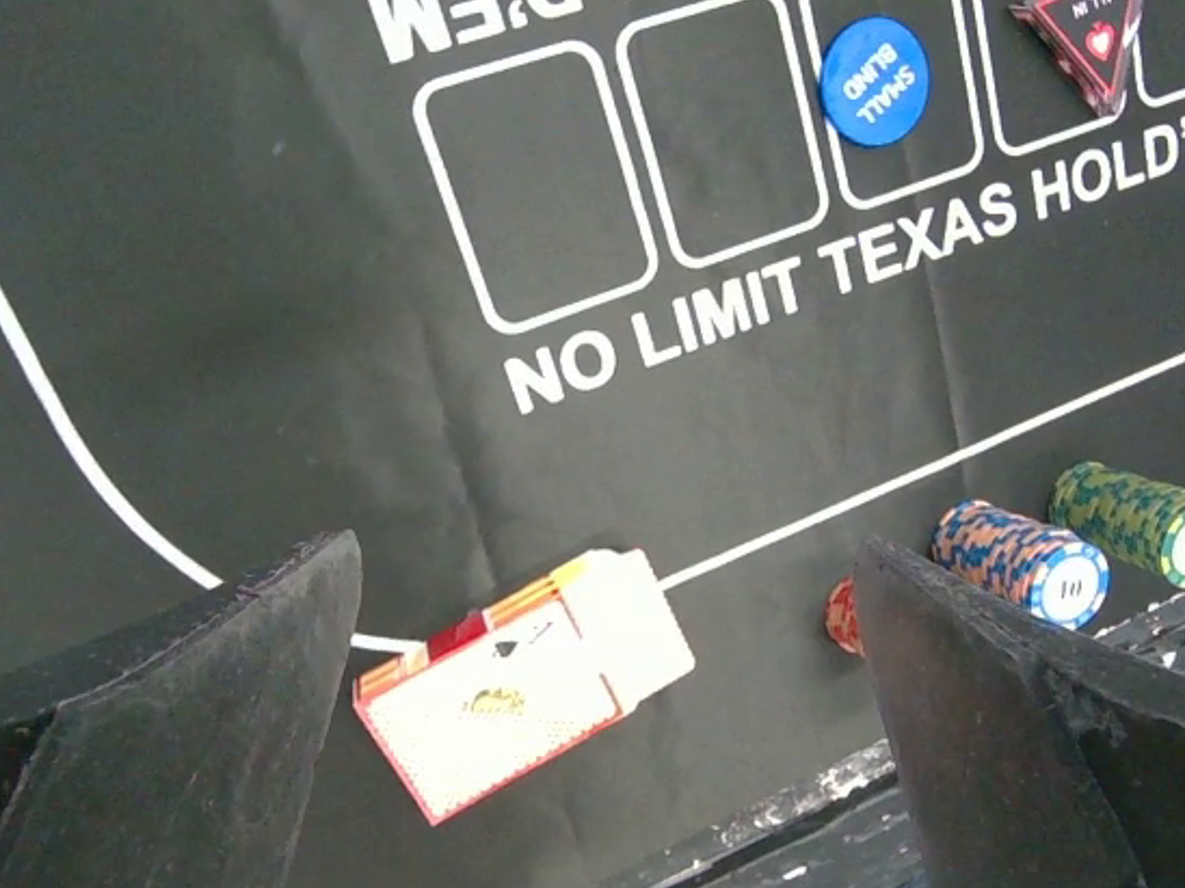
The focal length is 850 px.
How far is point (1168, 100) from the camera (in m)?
0.390
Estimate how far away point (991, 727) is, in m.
0.096
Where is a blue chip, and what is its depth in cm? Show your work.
Location: (874, 83)
Endpoints: (874, 18), (874, 145)
Apparent span = 145 - 18 = 127 px
Real span ≈ 4.9 cm
Depth = focal length * real span / apparent span = 850 * 4.9 / 127 = 32.8 cm
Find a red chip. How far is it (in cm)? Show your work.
Location: (835, 616)
Endpoints: (837, 586), (846, 648)
Apparent span = sqrt((846 - 837)^2 + (648 - 586)^2) = 63 px
Real span ≈ 2.8 cm
Depth = focal length * real span / apparent span = 850 * 2.8 / 63 = 37.8 cm
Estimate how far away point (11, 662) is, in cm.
30.4
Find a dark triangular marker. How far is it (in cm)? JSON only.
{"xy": [1086, 18], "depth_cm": 36.1}
